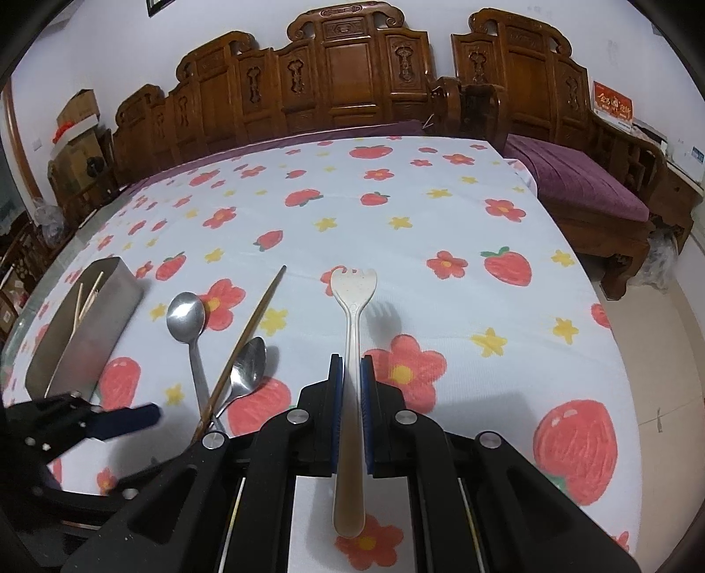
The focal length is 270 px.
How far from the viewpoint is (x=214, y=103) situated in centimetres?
102.1

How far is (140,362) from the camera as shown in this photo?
0.20m

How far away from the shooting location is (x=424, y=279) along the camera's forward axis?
8.78 inches

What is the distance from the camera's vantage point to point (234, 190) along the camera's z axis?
42.2cm

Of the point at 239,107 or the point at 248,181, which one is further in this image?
the point at 239,107

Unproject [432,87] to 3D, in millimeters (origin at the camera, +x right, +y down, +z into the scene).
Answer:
(273, -700, 673)

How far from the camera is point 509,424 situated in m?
0.13

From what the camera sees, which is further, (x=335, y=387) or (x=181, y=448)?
(x=181, y=448)

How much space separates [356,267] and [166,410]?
20.6 cm

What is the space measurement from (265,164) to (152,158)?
1.47 meters

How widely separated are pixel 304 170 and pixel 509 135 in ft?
3.05

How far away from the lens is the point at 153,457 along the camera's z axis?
0.452 ft

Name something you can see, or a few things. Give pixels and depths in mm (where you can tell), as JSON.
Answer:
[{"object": "pale plastic fork", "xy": [353, 309], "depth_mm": 138}, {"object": "carved wooden bench", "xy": [353, 79], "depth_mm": 902}, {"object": "purple cushion", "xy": [582, 185]}, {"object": "tablecloth", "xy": [441, 229], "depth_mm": 267}]

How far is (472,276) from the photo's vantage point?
0.22 m

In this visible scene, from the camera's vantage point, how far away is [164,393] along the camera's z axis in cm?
17.6

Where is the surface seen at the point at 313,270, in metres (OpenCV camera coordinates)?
(-0.035, -0.024, 0.248)

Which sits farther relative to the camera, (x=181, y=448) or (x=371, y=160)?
(x=371, y=160)

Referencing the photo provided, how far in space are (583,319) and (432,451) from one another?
209 mm
